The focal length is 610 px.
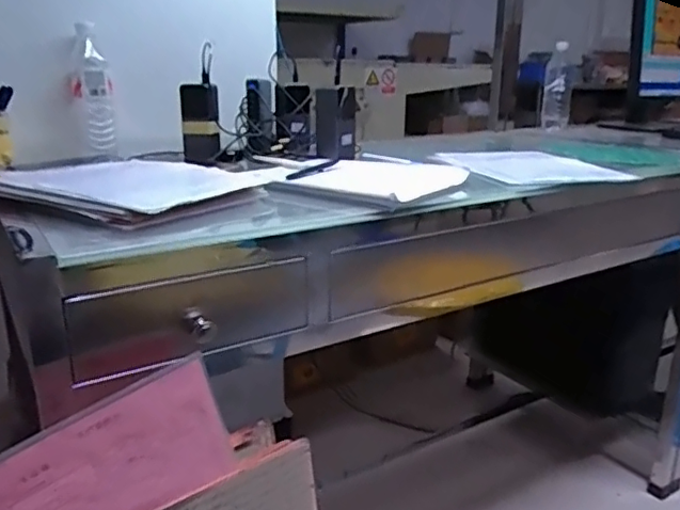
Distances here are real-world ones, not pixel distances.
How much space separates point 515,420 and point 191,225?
1080 millimetres

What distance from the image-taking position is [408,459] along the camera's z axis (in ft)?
4.310

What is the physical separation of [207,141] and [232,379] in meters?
0.562

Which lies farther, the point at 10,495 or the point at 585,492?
the point at 585,492

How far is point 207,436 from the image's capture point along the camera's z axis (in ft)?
1.968

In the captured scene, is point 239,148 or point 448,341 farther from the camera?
point 448,341

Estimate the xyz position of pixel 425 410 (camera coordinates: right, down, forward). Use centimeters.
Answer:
(24.7, 44.9, 175.3)

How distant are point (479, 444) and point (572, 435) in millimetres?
246

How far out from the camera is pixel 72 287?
0.565 metres

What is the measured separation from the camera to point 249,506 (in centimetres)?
63.8

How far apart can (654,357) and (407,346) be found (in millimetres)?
654

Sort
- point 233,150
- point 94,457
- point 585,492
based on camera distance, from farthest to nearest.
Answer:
point 585,492
point 233,150
point 94,457

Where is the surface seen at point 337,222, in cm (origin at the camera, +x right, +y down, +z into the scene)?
(-0.2, -3.7, 68.5)

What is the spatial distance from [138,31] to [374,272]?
64.7 cm

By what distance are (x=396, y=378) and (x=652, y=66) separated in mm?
1065

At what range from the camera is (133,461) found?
0.556m

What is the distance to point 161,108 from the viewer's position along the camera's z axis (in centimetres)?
114.1

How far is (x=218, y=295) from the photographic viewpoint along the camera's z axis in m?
0.668

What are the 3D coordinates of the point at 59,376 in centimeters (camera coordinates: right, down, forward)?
(-26.9, 11.6, 58.1)

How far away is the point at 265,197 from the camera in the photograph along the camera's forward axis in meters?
0.777

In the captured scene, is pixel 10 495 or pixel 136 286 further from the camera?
pixel 136 286

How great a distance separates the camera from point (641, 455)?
1.420 m

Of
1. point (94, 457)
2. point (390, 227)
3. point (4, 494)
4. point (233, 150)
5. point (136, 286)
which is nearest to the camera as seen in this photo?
point (4, 494)
